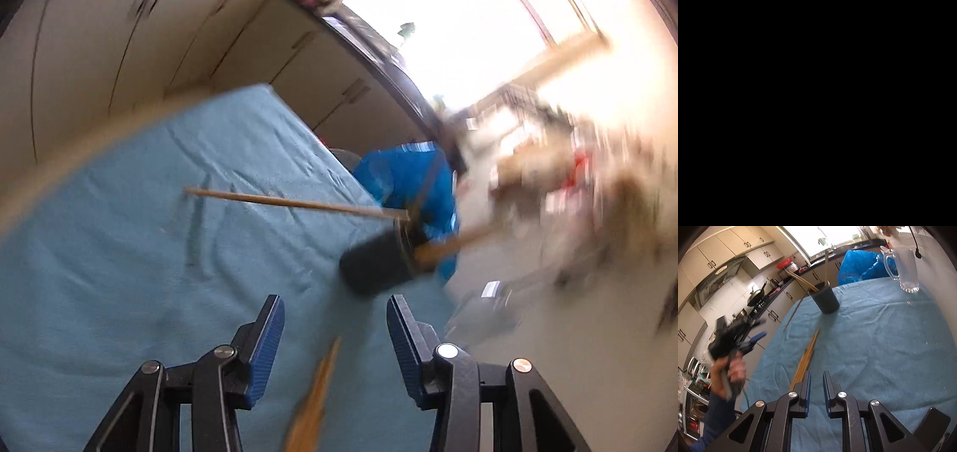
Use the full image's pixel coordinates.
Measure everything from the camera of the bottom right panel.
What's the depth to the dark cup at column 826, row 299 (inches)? Approx. 12.8 inches
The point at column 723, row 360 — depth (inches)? Approx. 6.8 inches
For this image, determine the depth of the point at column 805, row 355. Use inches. Approx. 12.1 inches
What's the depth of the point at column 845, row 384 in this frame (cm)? Approx. 20.1 centimeters
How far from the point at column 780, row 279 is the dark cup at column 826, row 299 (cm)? Approx. 195.9 centimeters
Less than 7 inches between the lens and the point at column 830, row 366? No
